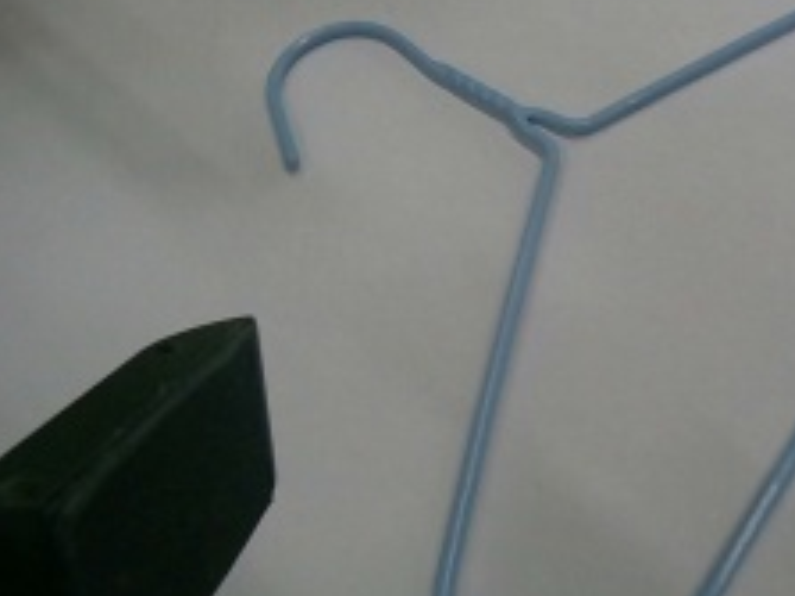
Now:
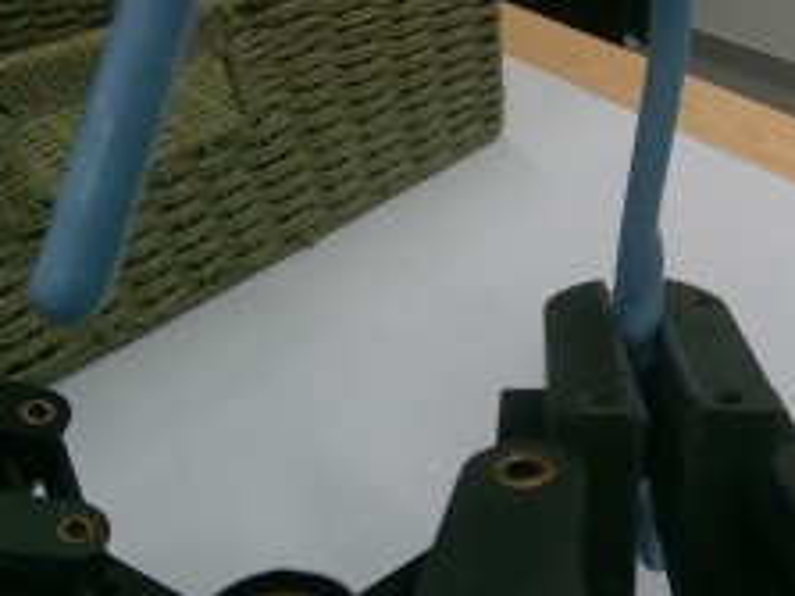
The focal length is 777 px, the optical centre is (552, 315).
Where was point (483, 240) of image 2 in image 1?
out of view
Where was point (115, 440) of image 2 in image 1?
out of view
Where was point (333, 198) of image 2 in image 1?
out of view
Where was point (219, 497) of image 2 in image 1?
out of view
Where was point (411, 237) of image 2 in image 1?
out of view
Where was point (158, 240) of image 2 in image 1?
out of view
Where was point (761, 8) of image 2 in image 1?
out of view
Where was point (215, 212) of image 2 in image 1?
out of view
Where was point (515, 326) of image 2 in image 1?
out of view
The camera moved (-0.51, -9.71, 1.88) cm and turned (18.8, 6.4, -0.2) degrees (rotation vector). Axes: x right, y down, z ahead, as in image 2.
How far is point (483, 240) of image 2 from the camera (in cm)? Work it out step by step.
Match in image 1: out of view, so can't triangulate
Depth ≈ 37.7 cm
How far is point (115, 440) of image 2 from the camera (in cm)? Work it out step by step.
Match in image 1: out of view, so can't triangulate
Depth ≈ 28.7 cm
